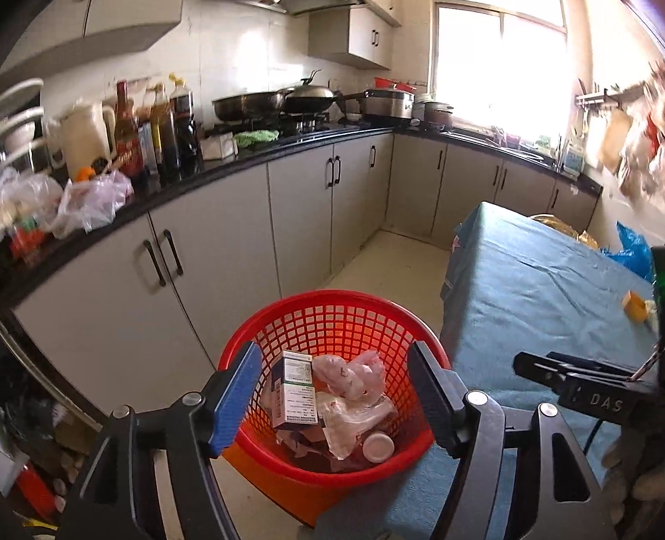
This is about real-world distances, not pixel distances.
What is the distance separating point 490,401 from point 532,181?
1.694 m

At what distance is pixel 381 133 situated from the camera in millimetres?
1344

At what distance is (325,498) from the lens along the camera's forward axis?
24.1 cm

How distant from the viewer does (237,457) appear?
0.912ft

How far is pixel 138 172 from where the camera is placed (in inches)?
20.19

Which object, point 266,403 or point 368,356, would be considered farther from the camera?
point 368,356

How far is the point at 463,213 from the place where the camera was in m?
1.538

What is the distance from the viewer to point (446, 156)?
1.414 m

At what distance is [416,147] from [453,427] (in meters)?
1.719

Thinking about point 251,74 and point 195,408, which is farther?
point 251,74

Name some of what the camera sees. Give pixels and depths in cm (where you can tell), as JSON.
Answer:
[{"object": "small orange box", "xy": [635, 305]}, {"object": "white lid", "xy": [378, 446], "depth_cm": 20.3}, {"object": "red mesh basket", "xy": [337, 317]}]

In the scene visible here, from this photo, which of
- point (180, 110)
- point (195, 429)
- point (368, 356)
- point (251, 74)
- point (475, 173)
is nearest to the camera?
point (195, 429)

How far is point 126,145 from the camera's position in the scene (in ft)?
1.475

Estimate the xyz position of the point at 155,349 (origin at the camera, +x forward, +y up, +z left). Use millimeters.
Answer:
(564, -208, 471)

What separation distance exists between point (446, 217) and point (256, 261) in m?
1.303

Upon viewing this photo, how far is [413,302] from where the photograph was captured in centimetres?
131.3

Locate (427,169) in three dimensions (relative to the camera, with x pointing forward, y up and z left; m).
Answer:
(1.523, 0.642, -0.602)

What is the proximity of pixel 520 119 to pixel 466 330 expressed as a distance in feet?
7.002
